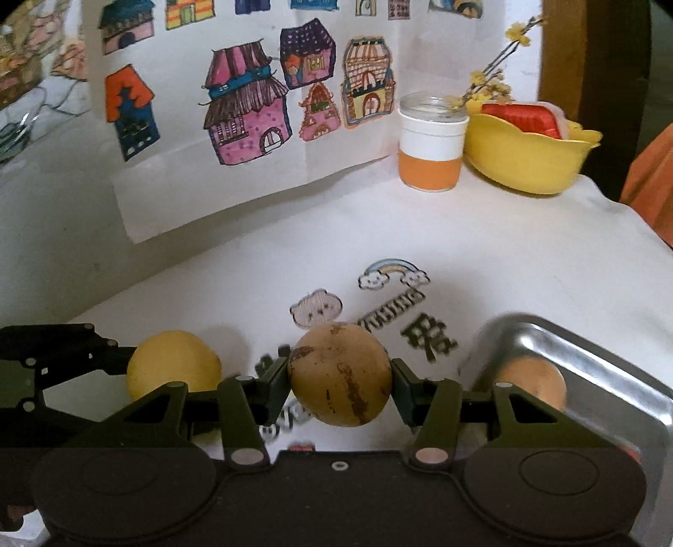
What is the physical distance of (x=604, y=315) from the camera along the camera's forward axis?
0.20 m

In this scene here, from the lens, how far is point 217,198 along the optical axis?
264mm

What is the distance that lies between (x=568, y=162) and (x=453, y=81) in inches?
7.69

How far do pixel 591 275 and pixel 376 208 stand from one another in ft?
0.79

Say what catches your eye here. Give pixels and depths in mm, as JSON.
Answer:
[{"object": "lemon", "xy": [173, 364], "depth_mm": 145}, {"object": "steel tray", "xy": [589, 349], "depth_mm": 167}]

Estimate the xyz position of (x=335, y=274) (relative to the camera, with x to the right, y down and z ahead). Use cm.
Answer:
(-0.4, -1.3, 26.1)

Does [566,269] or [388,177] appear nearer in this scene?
[566,269]

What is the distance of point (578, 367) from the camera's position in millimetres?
169

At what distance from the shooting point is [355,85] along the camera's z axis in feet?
0.90

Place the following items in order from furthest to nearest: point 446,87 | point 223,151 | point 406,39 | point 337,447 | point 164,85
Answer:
point 446,87 > point 406,39 > point 223,151 > point 164,85 > point 337,447

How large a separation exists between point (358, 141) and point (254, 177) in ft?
0.41

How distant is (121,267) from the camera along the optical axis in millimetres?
250

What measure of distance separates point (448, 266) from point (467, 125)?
0.649 ft

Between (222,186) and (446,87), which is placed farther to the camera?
(446,87)

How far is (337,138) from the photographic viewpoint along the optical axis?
0.981 feet

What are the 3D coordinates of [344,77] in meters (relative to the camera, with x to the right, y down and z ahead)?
(0.004, -0.212, 0.262)

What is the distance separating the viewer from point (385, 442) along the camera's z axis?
0.526 feet

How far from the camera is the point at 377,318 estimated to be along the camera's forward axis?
226 millimetres
